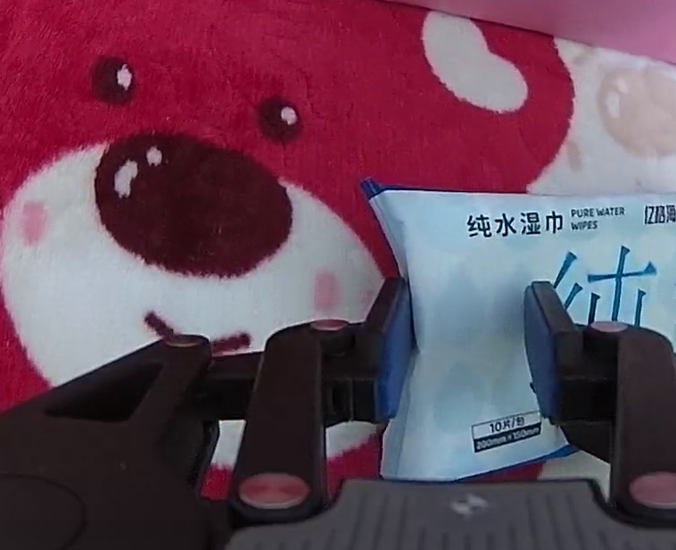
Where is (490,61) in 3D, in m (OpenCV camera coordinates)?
(0.051, -0.072, 0.213)

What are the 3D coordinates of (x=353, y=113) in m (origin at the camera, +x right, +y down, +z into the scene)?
(0.004, -0.048, 0.196)

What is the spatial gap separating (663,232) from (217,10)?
148mm

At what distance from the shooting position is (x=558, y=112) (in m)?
0.216

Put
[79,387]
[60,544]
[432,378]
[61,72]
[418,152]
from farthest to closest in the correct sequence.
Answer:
[418,152] → [61,72] → [432,378] → [79,387] → [60,544]

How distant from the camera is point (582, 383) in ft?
0.341

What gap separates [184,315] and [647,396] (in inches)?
4.89

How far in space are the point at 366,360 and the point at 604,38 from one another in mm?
171

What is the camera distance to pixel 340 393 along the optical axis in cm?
10.9

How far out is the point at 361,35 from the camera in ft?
0.661

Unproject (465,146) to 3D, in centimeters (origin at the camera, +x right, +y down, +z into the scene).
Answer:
(4.0, -4.0, 20.4)

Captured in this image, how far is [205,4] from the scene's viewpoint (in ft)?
0.623

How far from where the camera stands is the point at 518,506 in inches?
2.45

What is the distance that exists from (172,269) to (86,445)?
0.105 m

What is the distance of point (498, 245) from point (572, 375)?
0.057m

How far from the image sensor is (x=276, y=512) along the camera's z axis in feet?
0.217

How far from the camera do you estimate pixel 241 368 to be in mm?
105

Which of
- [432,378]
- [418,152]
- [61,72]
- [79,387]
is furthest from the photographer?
[418,152]

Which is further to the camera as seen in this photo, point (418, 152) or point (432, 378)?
point (418, 152)

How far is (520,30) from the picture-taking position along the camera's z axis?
0.717 feet

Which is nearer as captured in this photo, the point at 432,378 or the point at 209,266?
the point at 432,378

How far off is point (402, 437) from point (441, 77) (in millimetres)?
116

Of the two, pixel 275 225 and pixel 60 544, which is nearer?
pixel 60 544
